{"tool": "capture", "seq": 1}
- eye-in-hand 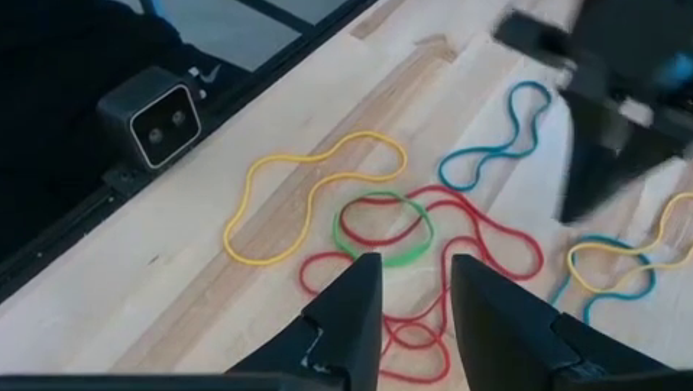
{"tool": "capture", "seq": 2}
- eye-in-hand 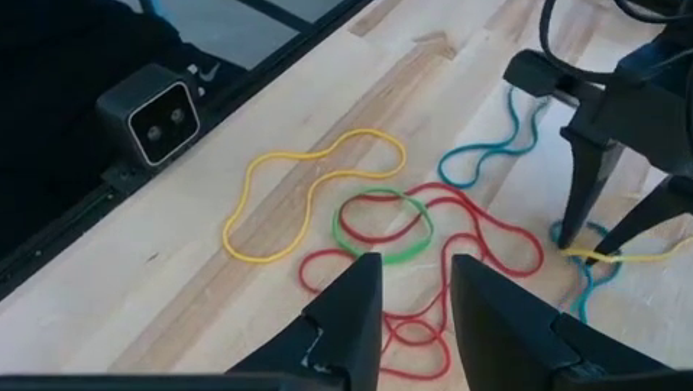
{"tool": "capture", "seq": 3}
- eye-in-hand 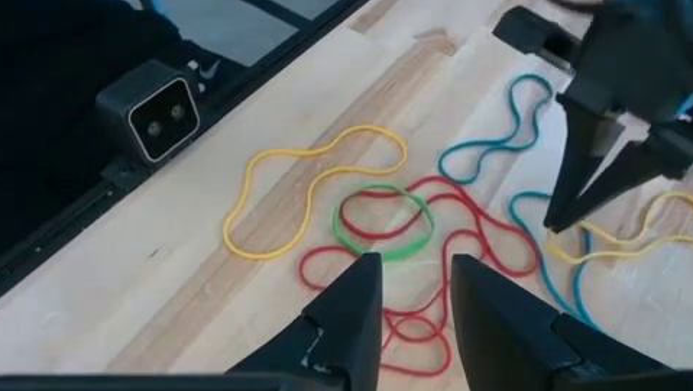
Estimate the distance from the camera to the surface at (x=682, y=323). 10.4 in
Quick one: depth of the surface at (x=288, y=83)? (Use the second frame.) 14.3 in
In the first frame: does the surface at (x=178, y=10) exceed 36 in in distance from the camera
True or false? true
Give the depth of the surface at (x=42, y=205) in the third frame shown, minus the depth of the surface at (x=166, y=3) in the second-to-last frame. -50.9 in
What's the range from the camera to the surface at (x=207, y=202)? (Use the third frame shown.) 11.7 in
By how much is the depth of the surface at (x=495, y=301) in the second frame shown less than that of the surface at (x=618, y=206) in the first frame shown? 9.3 in
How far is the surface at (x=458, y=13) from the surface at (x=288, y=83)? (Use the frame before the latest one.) 7.2 in
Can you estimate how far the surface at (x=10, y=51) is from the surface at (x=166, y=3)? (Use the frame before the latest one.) 54.3 in
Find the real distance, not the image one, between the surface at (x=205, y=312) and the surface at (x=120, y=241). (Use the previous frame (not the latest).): 2.7 in
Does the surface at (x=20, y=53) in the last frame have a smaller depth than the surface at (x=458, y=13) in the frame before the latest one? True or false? false
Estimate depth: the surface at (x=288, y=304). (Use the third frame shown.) 10.3 in
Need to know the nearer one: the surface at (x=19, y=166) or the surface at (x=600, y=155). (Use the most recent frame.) the surface at (x=600, y=155)
